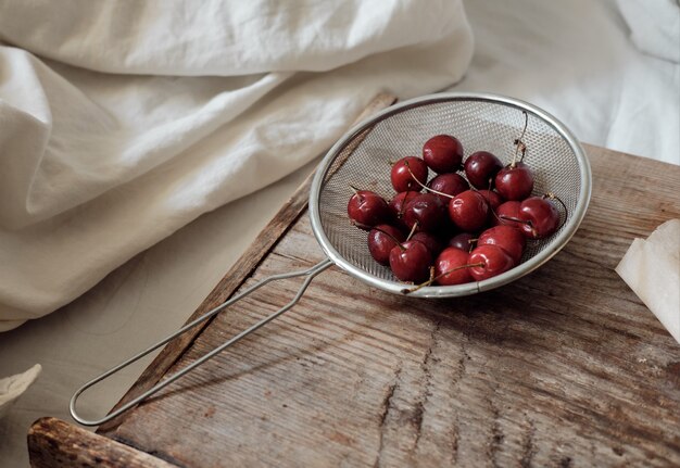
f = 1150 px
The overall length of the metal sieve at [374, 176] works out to 36.7 centimeters.
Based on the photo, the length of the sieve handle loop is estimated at 17.8 centimeters.
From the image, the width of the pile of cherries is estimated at 12.1 centimeters.
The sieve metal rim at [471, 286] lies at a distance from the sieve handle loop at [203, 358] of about 15.5 centimeters.
